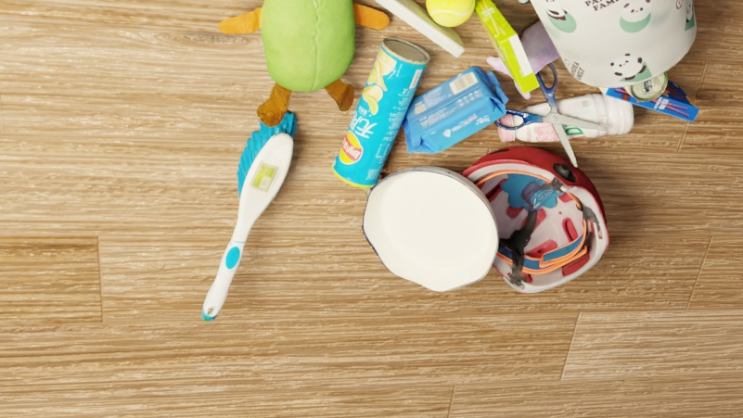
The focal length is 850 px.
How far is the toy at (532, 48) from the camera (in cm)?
121.2
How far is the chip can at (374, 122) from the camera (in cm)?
119.6
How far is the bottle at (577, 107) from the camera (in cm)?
126.7
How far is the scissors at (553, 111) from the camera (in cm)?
122.8
